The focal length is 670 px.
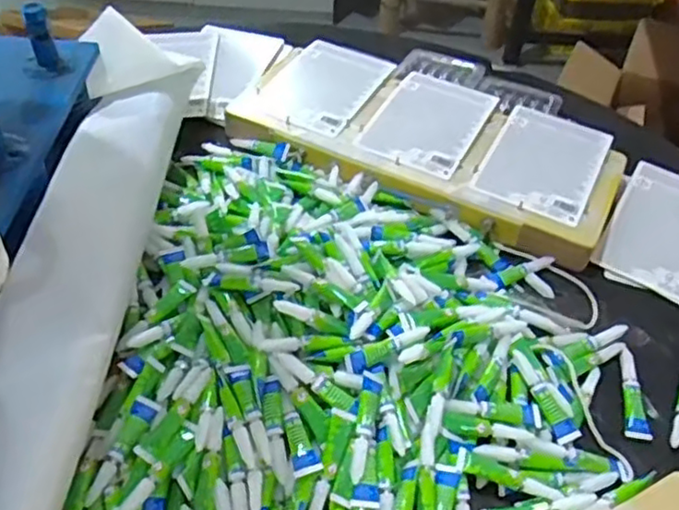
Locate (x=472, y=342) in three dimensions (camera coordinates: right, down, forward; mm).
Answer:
(114, 74, 575)

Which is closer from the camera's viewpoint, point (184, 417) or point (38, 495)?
point (38, 495)

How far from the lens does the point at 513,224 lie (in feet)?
2.188

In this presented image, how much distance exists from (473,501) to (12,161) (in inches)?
17.12

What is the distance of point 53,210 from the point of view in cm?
51.6

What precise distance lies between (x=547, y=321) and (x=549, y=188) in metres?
0.162

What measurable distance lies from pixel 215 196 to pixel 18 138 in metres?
0.198

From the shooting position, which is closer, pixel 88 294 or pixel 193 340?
pixel 88 294

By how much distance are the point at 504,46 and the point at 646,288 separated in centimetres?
203.1

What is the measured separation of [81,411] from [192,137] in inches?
15.98

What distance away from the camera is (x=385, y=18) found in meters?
2.451

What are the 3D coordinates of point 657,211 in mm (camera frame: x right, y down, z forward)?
(334, -46, 708)

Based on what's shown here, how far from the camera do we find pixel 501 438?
525 mm

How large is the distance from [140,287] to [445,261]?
283 millimetres

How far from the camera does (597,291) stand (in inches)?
25.70

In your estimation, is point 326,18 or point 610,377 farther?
point 326,18

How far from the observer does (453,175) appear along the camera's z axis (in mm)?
707

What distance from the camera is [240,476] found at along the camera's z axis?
477 millimetres

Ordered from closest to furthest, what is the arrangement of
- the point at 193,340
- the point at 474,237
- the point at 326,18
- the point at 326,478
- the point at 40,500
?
the point at 40,500 → the point at 326,478 → the point at 193,340 → the point at 474,237 → the point at 326,18

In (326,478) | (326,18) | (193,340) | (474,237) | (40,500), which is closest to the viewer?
(40,500)

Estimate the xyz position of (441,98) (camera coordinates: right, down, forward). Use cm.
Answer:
(11.9, -18.3, 78.8)

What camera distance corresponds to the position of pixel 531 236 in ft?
2.202

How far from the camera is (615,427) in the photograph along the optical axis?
1.827 ft
